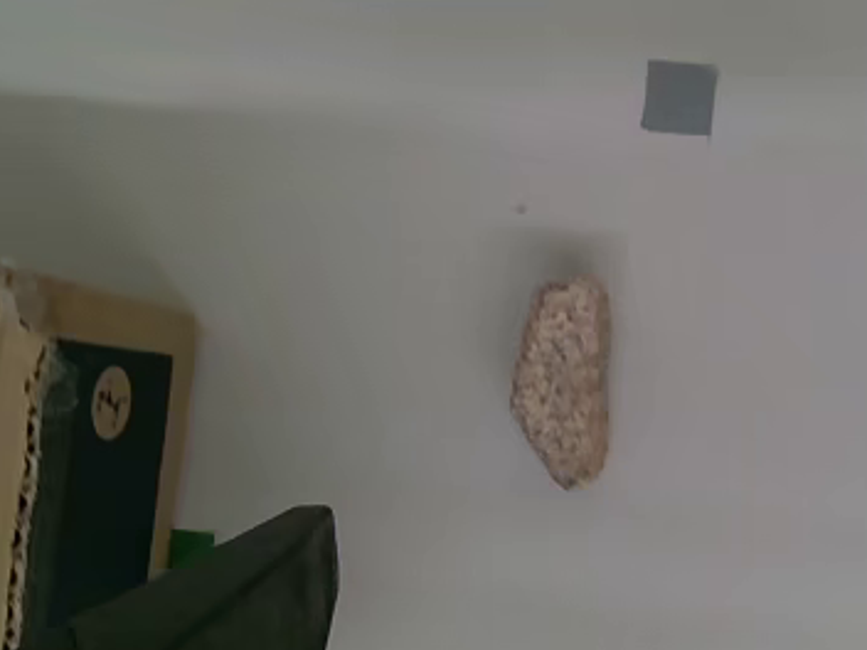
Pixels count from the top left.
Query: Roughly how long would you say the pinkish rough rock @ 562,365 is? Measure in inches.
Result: Approx. 2.6 inches
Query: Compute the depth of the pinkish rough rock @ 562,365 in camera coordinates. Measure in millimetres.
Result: Approx. 300 millimetres
